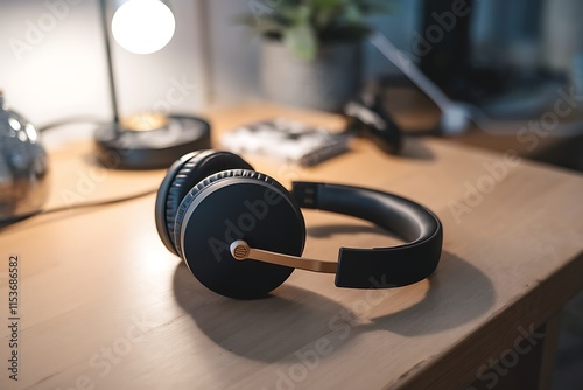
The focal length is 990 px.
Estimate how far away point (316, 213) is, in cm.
81.8
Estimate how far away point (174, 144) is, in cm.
91.2
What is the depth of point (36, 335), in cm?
66.5
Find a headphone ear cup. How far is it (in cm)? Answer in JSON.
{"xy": [234, 222], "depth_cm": 67.2}
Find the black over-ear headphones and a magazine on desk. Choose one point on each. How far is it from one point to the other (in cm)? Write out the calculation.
Black over-ear headphones: pixel (272, 228), depth ≈ 67.9 cm
Magazine on desk: pixel (286, 141), depth ≈ 95.6 cm
Gap in the image plane ≈ 7.5 cm
Depth gap = 95.6 − 67.9 = 27.7 cm
Total distance = √(gap in the image plane² + depth gap²) = √(7.5² + 27.7²) = 28.7 cm
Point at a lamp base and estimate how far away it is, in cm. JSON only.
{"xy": [150, 144], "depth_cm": 91.7}
